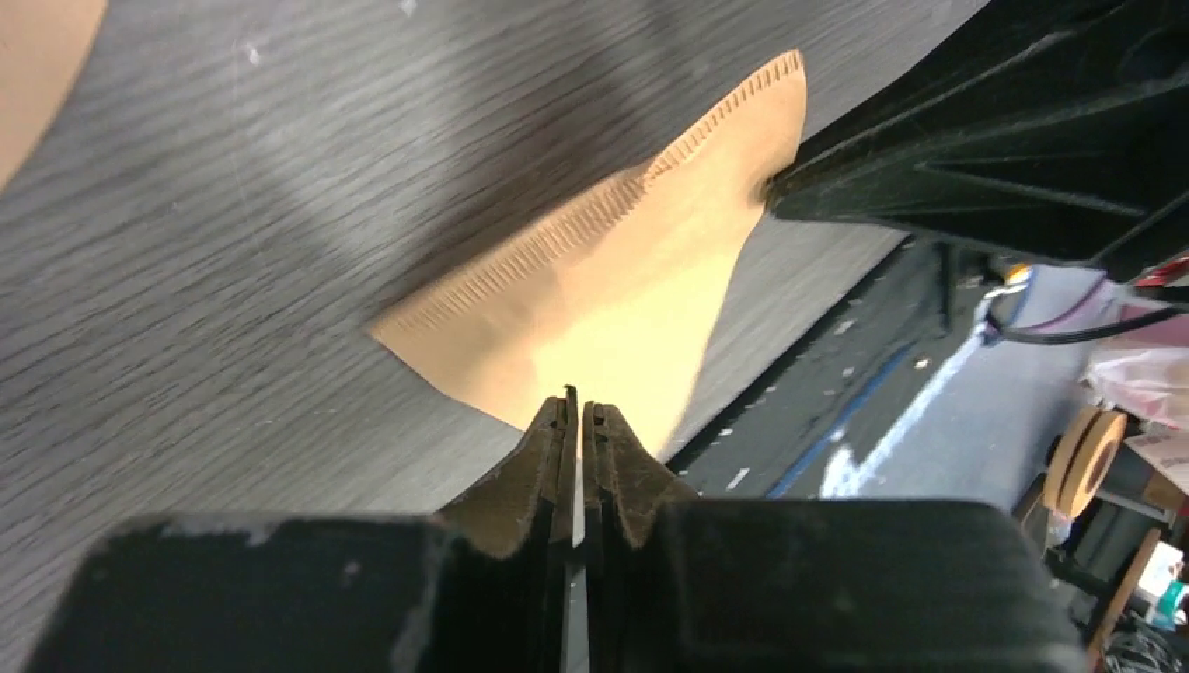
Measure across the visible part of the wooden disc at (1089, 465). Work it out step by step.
Real size ~ 11.7 cm
Endpoints: (1068, 515), (1114, 411)
Size in pixels = sqrt((1114 - 1068)**2 + (515 - 411)**2) = 114 px
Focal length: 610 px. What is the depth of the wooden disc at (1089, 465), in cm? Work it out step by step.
Distance = focal length * real size / size in pixels = 610 * 11.7 / 114 = 62.6 cm
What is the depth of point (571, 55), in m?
0.160
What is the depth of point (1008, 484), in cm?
59.4
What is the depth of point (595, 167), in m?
0.176
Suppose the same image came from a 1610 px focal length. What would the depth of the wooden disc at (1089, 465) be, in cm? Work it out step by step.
Distance = focal length * real size / size in pixels = 1610 * 11.7 / 114 = 165.2 cm
